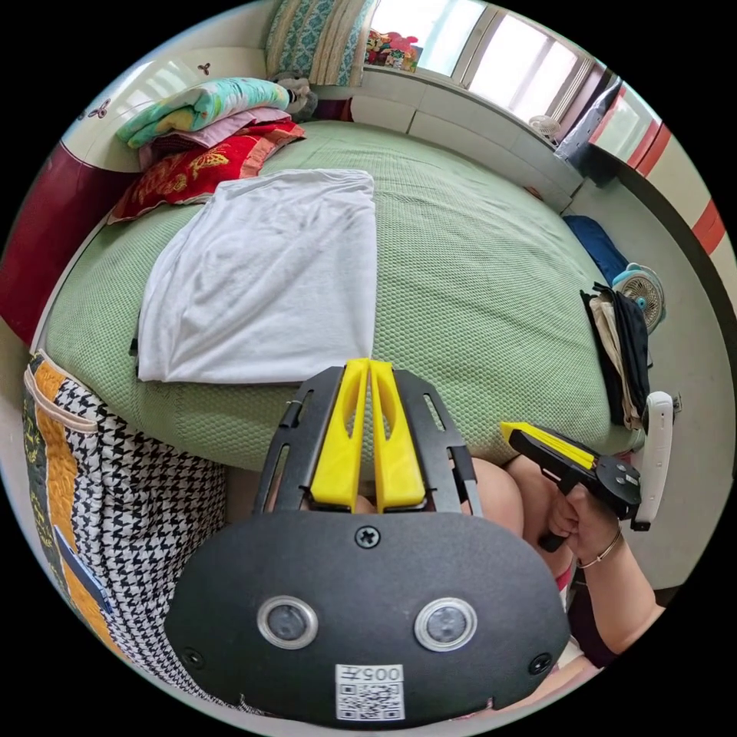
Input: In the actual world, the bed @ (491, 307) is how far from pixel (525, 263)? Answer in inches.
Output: 9.8 in
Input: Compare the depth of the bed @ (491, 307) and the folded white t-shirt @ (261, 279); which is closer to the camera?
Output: The folded white t-shirt
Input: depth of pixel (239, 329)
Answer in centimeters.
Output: 20.6 cm
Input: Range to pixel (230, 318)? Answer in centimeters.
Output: 19.5 cm
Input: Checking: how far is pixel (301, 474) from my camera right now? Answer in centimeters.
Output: 6.6 cm
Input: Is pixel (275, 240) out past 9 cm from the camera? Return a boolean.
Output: True
